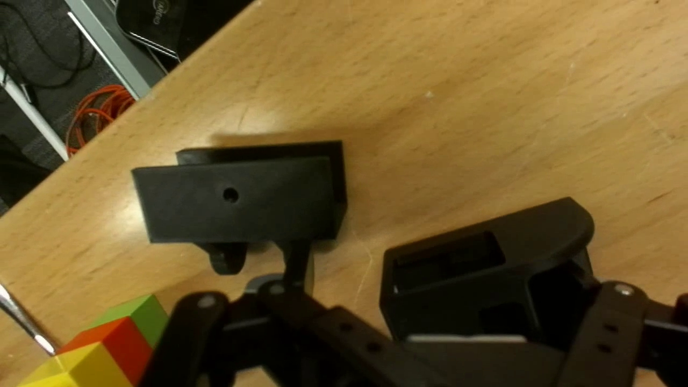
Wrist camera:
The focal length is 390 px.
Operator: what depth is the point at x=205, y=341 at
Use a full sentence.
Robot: Seen from the camera, the point at x=205, y=341 lies at a depth of 9.2 cm.
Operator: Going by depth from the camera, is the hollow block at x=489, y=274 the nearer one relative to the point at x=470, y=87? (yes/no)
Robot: Yes.
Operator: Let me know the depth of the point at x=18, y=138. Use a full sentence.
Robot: Looking through the camera, the point at x=18, y=138 is about 126.0 cm away.
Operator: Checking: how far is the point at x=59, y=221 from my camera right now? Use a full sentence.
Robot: The depth of the point at x=59, y=221 is 20.3 cm.
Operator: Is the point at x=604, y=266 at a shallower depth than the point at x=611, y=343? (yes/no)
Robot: No.
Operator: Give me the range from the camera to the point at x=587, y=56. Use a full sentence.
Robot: As far as I can tell, the point at x=587, y=56 is 14.6 cm from the camera.
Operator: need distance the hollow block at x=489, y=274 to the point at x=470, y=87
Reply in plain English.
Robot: Straight-line distance, the hollow block at x=489, y=274 to the point at x=470, y=87: 7.3 cm.
